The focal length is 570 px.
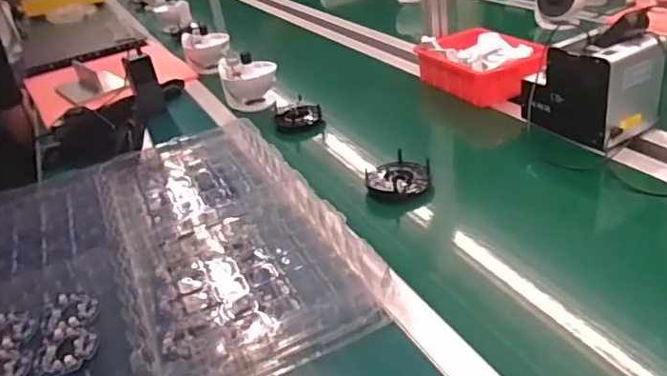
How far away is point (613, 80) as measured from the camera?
80.5 cm

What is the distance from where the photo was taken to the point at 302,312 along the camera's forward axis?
602 millimetres

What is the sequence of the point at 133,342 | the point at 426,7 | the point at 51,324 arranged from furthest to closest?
the point at 426,7, the point at 51,324, the point at 133,342

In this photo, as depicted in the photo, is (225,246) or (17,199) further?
(17,199)

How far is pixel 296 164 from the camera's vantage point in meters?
1.129

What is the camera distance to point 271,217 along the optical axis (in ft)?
2.678

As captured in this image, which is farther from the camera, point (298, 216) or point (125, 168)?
point (125, 168)

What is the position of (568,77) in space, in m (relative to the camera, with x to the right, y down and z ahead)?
(0.362, -0.169, 0.860)

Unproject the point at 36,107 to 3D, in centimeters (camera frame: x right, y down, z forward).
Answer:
(-80.7, -22.0, 158.4)

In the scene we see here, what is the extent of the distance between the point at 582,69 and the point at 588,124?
0.088m

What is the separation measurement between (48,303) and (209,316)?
20.7cm

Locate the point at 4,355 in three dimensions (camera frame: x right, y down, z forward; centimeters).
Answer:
(-34.7, 17.7, 60.7)

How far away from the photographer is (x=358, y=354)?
589 mm

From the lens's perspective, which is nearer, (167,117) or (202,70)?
(167,117)

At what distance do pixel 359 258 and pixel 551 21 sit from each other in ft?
3.572

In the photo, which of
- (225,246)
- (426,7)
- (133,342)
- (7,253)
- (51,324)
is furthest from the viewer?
(426,7)

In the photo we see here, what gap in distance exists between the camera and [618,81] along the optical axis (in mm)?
811

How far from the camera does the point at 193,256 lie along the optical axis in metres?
0.757

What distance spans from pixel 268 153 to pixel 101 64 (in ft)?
3.308

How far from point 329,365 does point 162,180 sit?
52.5cm

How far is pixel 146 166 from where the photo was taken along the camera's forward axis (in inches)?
40.03

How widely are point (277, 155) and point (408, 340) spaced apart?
0.438m

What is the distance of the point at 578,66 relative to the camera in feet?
2.731
